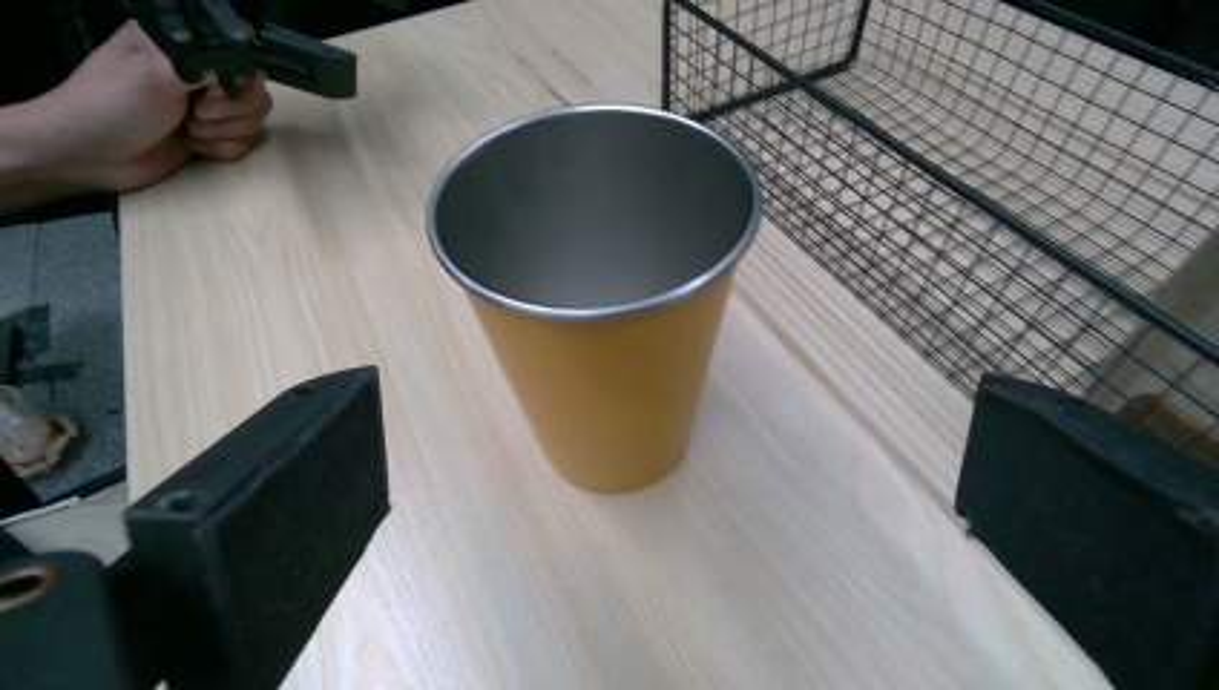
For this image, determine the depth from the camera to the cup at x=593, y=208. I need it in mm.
I'd say 205 mm.
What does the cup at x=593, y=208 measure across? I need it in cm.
The cup at x=593, y=208: about 7.6 cm.
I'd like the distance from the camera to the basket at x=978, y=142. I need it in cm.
Roughly 34.8 cm.
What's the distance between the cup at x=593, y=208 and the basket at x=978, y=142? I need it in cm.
Approximately 26.5 cm.
